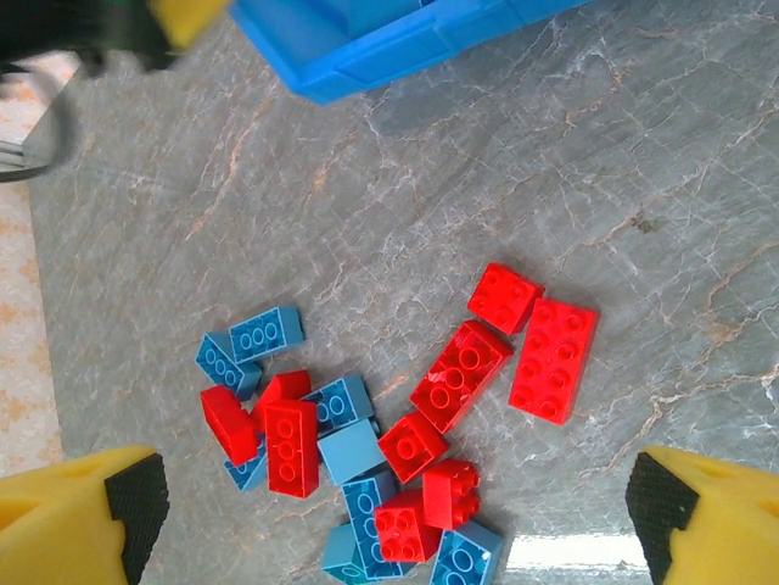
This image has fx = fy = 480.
**Question:** To open up space between the gripper and the red lego at <475, 356>, which way should the gripper move sideways?
**Answer:** left

**Question:** Identify the direction, left or right, in which the blue brick at <272, 332> must move to be horizontally centred in the picture.
**Answer:** right

**Question:** If we drive the gripper forward 0.3 m, do the fingertips stop short of the point where they'd be even with the red lego at <475, 356>? Write 1 for yes and 0 for no.
**Answer:** 0

